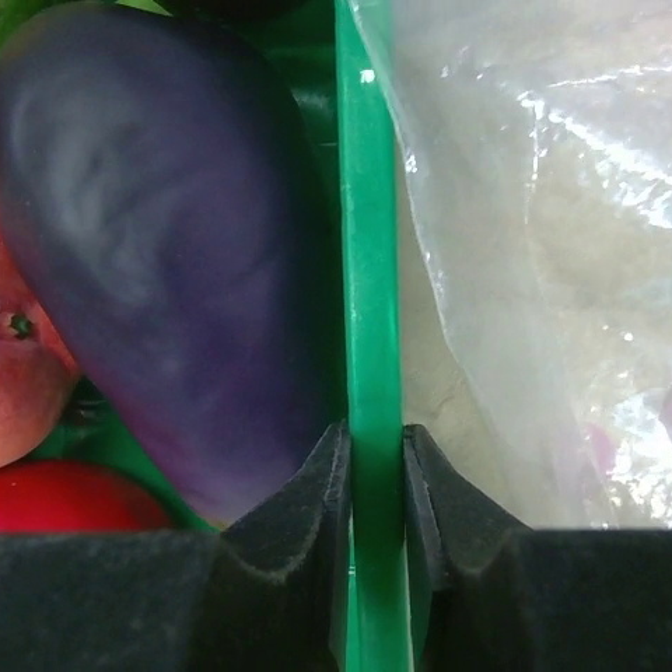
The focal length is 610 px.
Were the red tomato near x=52, y=496 moved across to the gripper's other side, would it appear left of the gripper in the image? no
From the viewpoint of someone looking out from the camera, is the red tomato near x=52, y=496 on their left or right? left
